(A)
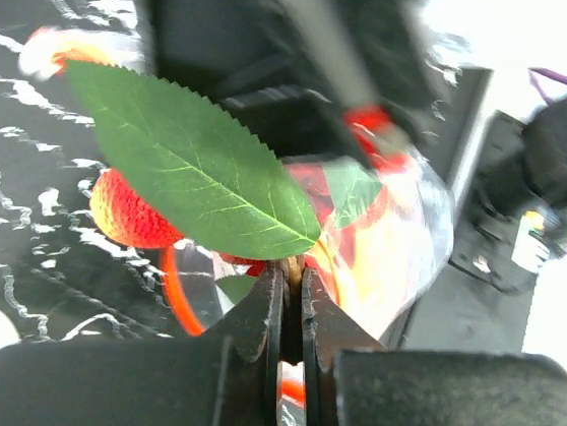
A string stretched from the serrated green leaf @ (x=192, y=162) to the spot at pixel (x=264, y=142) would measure 2.2 centimetres.
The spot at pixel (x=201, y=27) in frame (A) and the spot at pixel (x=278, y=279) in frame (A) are 7.3 centimetres apart.
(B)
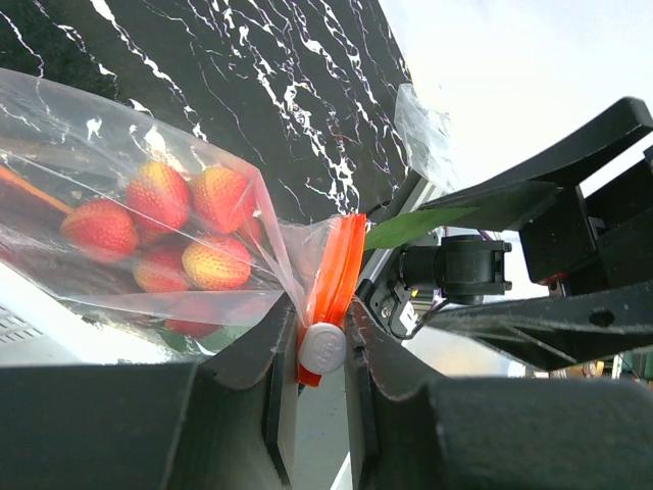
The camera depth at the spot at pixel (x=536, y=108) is 63.2 centimetres.
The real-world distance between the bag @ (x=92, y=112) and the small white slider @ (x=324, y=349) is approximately 28.5 centimetres.
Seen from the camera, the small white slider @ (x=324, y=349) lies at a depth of 11.6 centimetres.
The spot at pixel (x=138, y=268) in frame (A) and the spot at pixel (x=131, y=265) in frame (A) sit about 0.6 centimetres from each other.
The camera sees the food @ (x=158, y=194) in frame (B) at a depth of 21.6 centimetres.
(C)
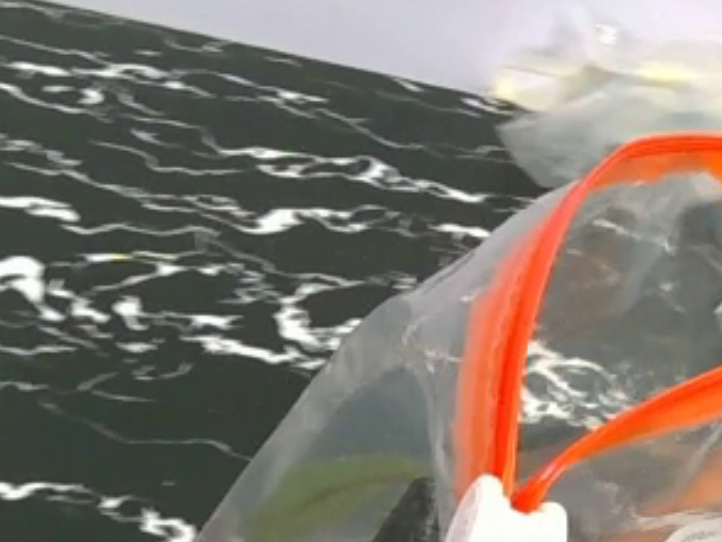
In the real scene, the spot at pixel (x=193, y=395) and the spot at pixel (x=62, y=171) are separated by 17.8 centimetres, point to point.
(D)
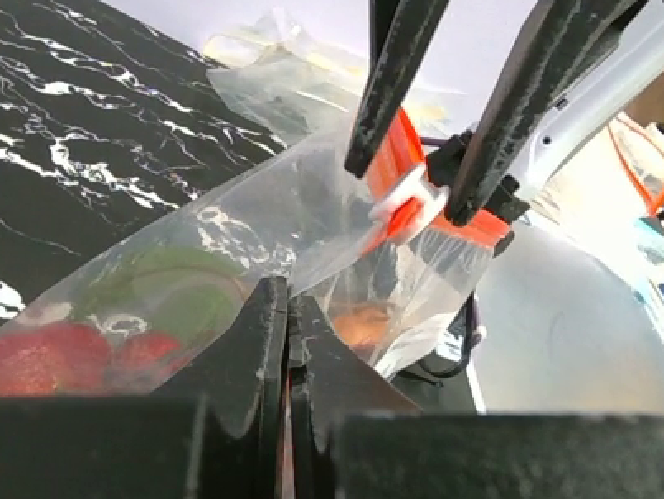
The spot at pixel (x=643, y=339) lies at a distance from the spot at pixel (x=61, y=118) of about 71.9 centimetres.
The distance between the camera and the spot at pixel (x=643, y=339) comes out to 82.5 centimetres.
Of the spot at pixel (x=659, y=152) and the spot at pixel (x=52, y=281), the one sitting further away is the spot at pixel (x=659, y=152).
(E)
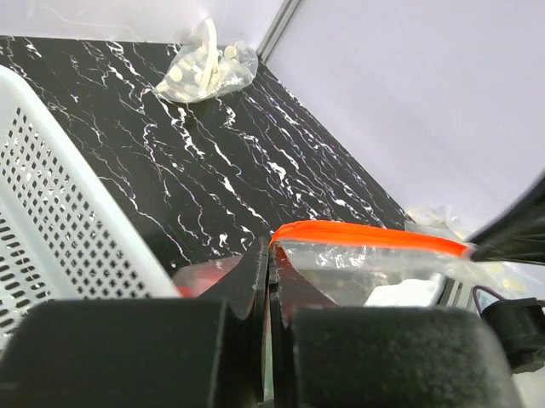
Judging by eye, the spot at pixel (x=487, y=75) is 63.7 centimetres from the camera.
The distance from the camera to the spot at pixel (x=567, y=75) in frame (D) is 12.2 centimetres.
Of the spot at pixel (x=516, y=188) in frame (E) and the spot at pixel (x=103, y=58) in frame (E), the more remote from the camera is the spot at pixel (x=516, y=188) in frame (E).
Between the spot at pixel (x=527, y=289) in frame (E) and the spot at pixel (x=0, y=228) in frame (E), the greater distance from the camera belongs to the spot at pixel (x=527, y=289) in frame (E).
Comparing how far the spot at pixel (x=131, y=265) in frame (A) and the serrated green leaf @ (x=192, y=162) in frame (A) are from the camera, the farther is the spot at pixel (x=131, y=265) in frame (A).
